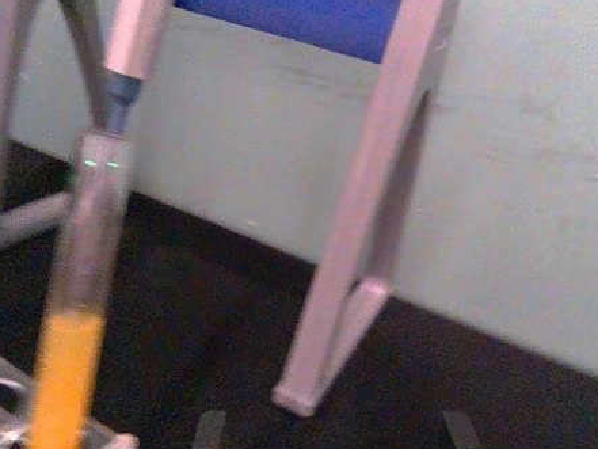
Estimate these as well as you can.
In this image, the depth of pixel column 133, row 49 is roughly 31 cm.
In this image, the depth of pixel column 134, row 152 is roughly 54 cm.
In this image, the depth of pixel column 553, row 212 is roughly 39 cm.
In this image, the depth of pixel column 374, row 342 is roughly 40 cm.
